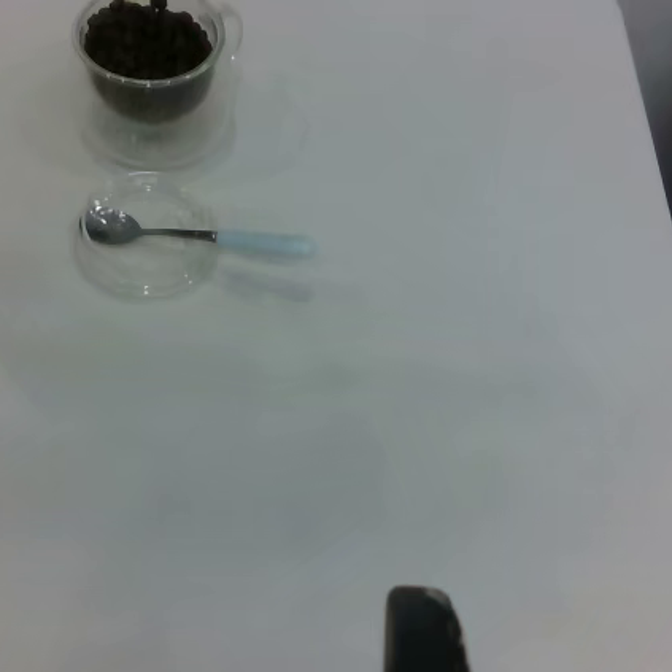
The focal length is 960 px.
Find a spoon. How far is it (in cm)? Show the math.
Position in the image: (104, 223)
Edges: (81, 221), (310, 256)
Size in the image = √((310 − 81)² + (256 − 221)²) = 232 px
True size ≈ 13.9 cm
Distance from the camera = focal length × true size ÷ size in the image = 960 × 13.9 ÷ 232 = 57.5 cm
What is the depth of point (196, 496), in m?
0.50
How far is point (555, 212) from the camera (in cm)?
61.0
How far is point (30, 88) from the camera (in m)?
0.65
